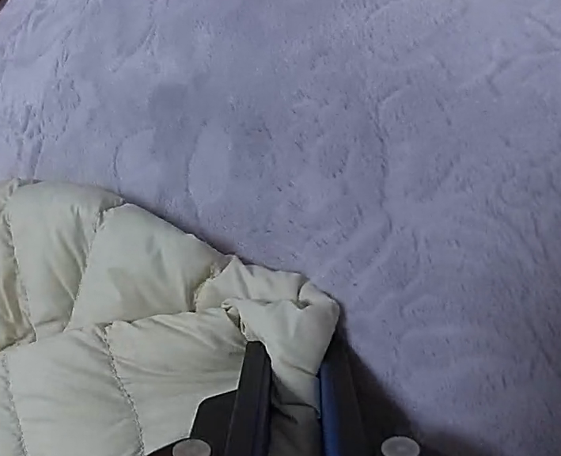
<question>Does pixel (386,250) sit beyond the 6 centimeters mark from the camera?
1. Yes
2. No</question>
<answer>1</answer>
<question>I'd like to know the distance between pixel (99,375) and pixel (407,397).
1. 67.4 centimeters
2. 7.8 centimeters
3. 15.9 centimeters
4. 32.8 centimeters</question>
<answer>2</answer>
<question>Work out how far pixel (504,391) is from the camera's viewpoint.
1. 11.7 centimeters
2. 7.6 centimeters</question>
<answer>2</answer>
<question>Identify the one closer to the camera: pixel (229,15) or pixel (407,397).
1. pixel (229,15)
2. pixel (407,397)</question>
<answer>2</answer>
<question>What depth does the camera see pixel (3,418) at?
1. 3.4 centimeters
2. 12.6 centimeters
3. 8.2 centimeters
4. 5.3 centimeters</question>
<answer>2</answer>
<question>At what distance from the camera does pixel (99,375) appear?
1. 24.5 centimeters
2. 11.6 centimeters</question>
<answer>2</answer>
